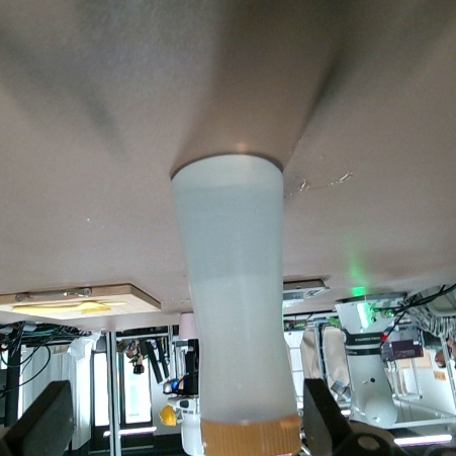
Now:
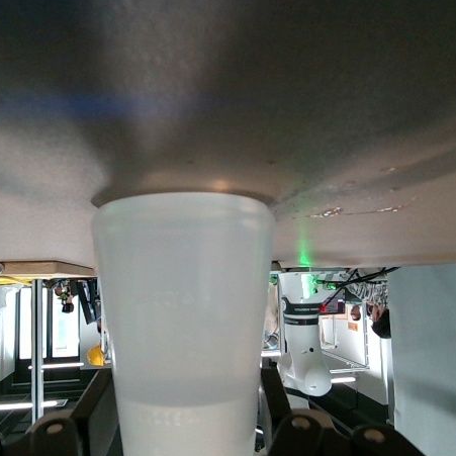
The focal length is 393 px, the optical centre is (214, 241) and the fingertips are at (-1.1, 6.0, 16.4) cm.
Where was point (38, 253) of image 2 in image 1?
[118, 273]
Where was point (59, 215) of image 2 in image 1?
[139, 211]
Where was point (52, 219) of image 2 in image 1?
[133, 218]
